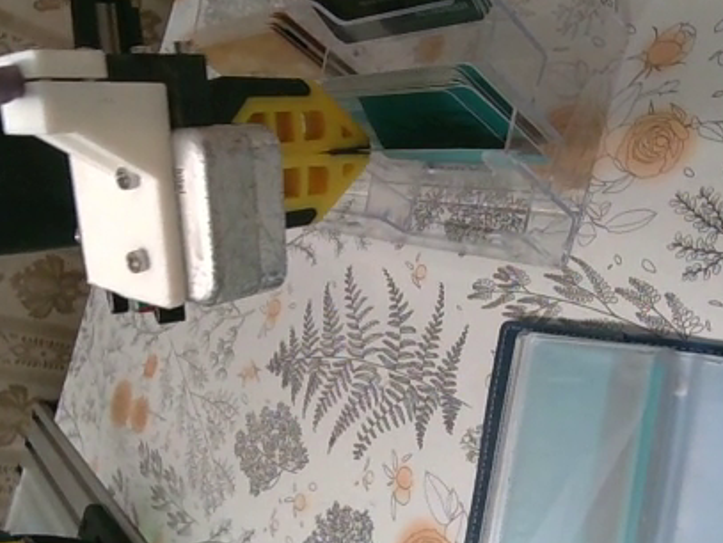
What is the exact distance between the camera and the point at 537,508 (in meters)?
0.250

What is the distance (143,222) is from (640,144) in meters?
0.195

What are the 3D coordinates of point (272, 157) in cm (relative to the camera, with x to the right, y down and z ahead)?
(-2.1, -2.7, 16.6)

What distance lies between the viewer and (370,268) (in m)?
0.375

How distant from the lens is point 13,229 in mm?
213

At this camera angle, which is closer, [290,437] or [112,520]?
[290,437]

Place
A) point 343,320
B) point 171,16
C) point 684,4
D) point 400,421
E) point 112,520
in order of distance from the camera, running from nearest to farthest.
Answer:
point 684,4
point 400,421
point 343,320
point 112,520
point 171,16

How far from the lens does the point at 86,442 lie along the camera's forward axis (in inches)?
24.28

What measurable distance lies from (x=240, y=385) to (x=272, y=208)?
29.6 cm

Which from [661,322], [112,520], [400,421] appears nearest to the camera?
[661,322]

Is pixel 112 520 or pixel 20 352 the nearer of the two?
pixel 112 520

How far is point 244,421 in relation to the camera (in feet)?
1.424

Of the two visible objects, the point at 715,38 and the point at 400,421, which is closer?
the point at 715,38

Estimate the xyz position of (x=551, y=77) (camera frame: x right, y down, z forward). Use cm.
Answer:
(8.4, -8.6, 30.8)

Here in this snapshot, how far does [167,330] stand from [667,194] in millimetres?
397

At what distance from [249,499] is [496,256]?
21.6 centimetres

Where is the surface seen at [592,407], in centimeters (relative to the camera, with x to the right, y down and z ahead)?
(8.3, 4.9, 24.5)

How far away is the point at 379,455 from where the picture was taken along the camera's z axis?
33.7cm

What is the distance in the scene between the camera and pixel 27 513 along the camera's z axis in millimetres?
691

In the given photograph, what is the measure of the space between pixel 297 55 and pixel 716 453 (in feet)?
0.766

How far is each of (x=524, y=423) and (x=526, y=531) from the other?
4.0 cm

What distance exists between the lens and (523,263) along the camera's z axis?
298 mm

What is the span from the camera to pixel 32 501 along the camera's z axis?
685 mm
